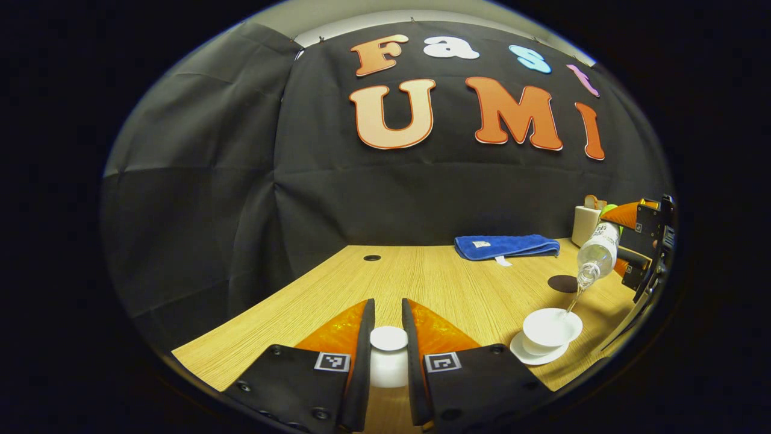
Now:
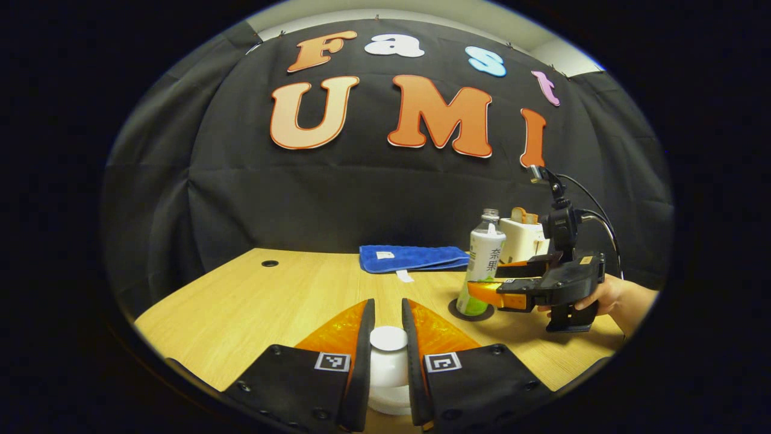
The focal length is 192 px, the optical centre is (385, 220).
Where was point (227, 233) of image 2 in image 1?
[321, 232]
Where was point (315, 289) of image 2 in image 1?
[429, 277]
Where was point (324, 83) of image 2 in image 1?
[402, 86]
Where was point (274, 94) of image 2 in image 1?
[352, 97]
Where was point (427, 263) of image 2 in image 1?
[520, 249]
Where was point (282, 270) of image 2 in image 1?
[388, 263]
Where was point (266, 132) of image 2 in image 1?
[353, 134]
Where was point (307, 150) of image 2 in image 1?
[400, 149]
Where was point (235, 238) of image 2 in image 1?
[329, 236]
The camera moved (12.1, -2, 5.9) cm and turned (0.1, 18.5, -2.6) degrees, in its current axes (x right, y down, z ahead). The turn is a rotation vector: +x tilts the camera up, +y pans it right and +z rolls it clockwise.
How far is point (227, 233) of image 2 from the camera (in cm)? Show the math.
Match in image 1: (321, 232)
Lens distortion: too large to triangulate
Depth ≈ 56.3 cm
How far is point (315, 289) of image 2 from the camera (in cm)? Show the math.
Match in image 1: (429, 277)
Lens distortion: too large to triangulate
Depth ≈ 41.4 cm
